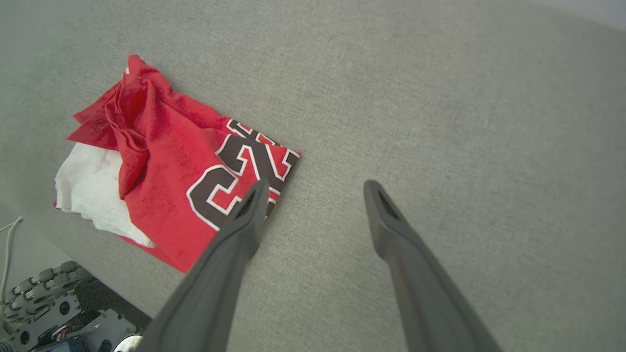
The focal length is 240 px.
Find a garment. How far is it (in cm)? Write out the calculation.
Position in the image: (196, 157)
Edges: (135, 225), (207, 106)
Span in pixels = sqrt((207 - 135)^2 + (225 - 106)^2) = 139 px
Real span ≈ 12.6 cm
Depth = focal length * real span / span in pixels = 240 * 12.6 / 139 = 21.8 cm
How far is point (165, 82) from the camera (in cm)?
24.5
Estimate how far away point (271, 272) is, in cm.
21.1
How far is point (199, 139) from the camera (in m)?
0.21
